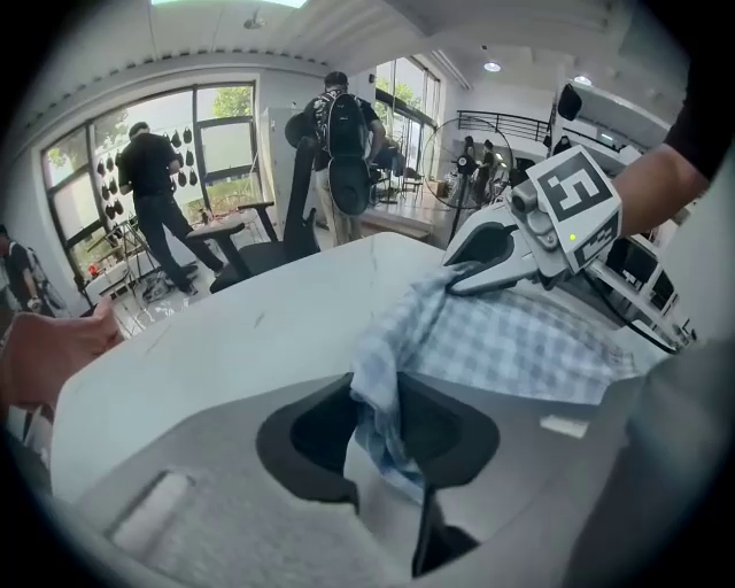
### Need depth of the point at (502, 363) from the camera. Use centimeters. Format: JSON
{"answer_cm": 12.7}

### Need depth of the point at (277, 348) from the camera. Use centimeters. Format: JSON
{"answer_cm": 13.7}

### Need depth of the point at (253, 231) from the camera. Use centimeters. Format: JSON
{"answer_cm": 214.1}

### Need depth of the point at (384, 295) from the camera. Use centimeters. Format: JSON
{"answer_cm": 20.5}

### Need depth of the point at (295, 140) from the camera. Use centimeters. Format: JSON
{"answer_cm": 48.7}

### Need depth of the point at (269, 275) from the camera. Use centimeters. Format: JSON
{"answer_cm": 23.3}

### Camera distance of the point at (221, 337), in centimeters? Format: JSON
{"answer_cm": 13.8}

